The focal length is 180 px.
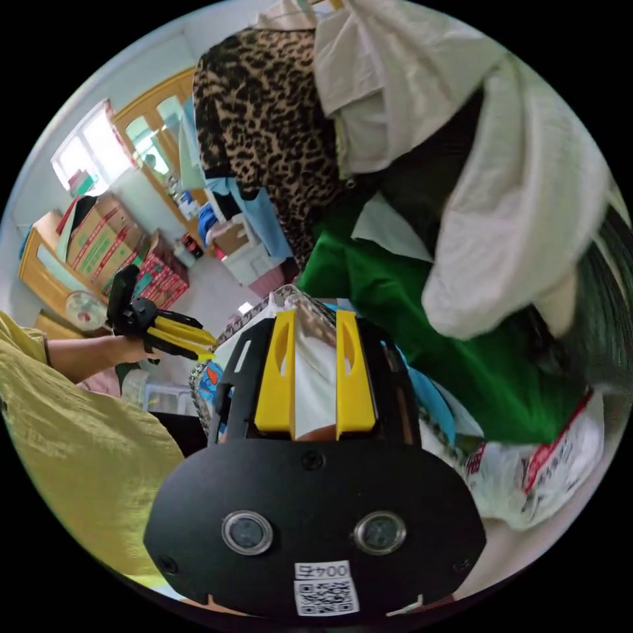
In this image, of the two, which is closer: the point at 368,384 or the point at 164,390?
the point at 368,384

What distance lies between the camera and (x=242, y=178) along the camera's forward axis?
305mm

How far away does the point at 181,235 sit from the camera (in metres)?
2.036

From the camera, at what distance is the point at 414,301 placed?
0.829 feet

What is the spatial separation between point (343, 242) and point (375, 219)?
0.073 metres

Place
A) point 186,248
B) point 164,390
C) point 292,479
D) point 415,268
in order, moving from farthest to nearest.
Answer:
point 186,248 → point 164,390 → point 415,268 → point 292,479

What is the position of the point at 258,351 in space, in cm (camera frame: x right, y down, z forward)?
(-2.9, 1.5, 8.5)

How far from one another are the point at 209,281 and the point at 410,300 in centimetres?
228.0

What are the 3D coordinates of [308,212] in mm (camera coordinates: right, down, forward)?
(-25, -270, 413)

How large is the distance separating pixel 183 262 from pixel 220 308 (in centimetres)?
123.5

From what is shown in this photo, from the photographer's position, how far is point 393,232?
0.845 ft

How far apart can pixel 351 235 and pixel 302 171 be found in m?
0.202

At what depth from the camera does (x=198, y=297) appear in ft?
6.235

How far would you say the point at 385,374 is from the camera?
0.076 m

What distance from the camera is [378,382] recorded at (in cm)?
7.3

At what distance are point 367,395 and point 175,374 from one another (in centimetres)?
207.1

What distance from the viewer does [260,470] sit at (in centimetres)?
4.1

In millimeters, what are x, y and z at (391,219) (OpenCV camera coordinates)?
(119, -164, 257)

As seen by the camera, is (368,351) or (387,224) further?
(387,224)

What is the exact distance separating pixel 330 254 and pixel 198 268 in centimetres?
257.4

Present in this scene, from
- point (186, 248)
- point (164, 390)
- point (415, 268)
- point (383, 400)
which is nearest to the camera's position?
point (383, 400)

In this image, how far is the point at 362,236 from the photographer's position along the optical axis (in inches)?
11.10

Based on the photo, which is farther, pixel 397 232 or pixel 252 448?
pixel 397 232
